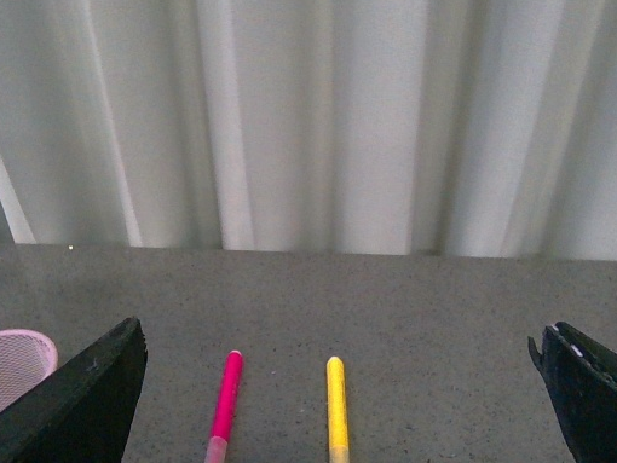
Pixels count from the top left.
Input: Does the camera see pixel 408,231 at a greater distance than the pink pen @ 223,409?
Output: yes
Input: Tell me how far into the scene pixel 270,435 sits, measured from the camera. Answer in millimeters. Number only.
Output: 402
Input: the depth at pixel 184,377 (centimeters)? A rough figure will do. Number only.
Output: 46
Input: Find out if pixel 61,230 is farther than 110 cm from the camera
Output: no
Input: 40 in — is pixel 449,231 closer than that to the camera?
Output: yes
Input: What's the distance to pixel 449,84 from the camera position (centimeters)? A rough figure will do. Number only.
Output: 57
